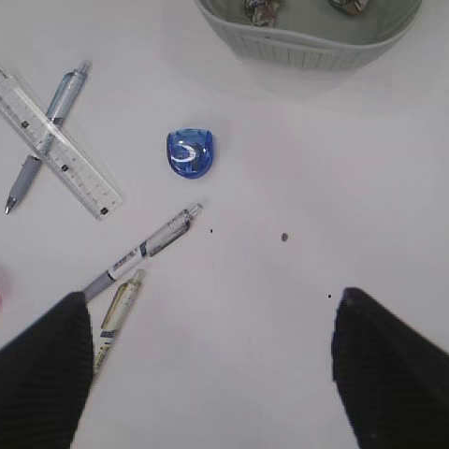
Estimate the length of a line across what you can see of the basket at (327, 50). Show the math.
Actual span ≈ 12.2 cm
Edge pixels: (218, 35), (402, 35)
Span in the image = 402 - 218 = 184 px
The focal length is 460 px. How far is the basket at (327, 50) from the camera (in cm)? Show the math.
Distance from the camera = focal length · actual span / span in the image = 460 · 12.2 / 184 = 30.5 cm
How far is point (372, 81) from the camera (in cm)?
36.7
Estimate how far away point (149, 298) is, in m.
0.389
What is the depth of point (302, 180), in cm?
37.3
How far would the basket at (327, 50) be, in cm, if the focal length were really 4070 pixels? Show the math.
Distance from the camera = focal length · actual span / span in the image = 4070 · 12.2 / 184 = 269.9 cm
